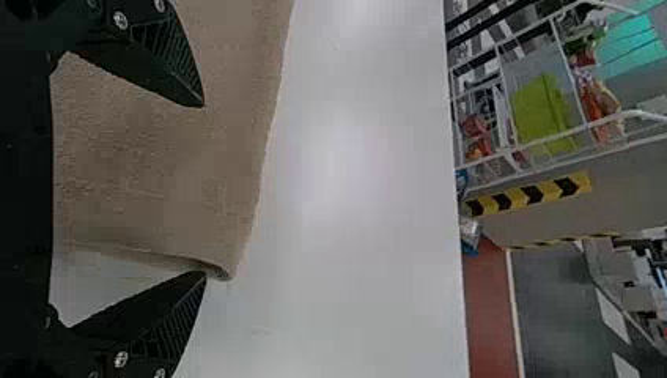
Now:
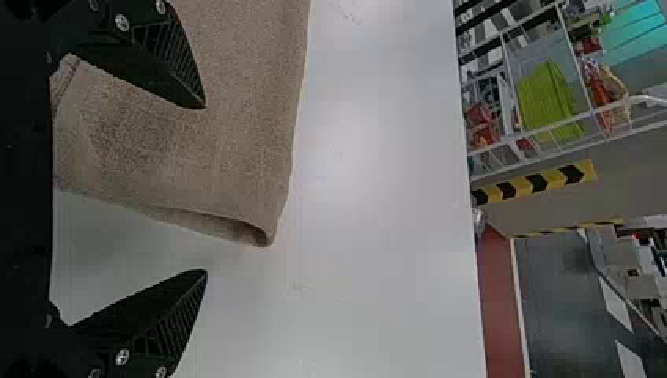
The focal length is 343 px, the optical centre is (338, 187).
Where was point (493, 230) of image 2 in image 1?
[488, 242]
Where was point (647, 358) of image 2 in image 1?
[644, 370]
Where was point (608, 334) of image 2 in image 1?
[604, 346]
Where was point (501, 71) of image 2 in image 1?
[496, 83]
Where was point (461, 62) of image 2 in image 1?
[457, 73]
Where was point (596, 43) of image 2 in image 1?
[591, 57]
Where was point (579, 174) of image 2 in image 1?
[574, 186]
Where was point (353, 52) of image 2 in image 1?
[335, 71]
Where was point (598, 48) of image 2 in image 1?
[592, 61]
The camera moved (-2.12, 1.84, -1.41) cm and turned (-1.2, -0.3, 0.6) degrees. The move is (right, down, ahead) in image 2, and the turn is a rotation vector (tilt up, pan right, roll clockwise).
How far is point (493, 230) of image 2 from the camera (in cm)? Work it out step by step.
In image 1: (488, 242)
Lens distortion: small
With the camera's turn undone = (488, 242) rotated by (1.2, 0.3, -0.6) degrees = (490, 233)
Shift in x = 490 - 493 = -3 px, too small to triangulate
Depth by eye ≈ 278.3 cm
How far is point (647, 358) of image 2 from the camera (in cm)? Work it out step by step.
In image 1: (644, 370)
Lens distortion: small
With the camera's turn undone = (644, 370) rotated by (1.2, 0.3, -0.6) degrees = (646, 359)
Shift in x = 646 - 647 = -1 px, too small to triangulate
Depth by eye ≈ 609.5 cm
